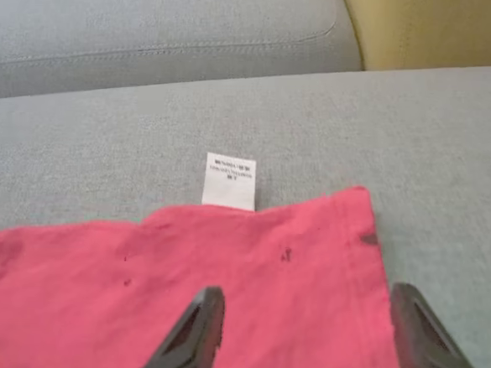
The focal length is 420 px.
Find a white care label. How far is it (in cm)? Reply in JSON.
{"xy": [229, 172], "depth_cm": 22.8}
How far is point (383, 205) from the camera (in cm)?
21.8
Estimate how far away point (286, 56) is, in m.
0.49
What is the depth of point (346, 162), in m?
0.24
